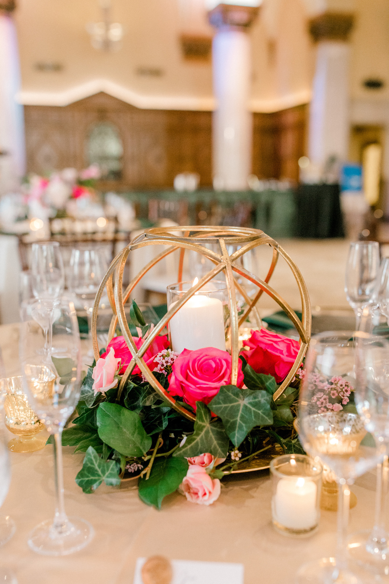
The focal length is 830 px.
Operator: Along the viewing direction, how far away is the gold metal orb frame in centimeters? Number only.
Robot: 91.8
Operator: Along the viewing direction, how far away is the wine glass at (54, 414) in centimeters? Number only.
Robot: 84.6
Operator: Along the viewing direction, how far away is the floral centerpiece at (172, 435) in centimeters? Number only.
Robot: 94.5
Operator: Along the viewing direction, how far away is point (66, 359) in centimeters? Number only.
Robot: 86.7
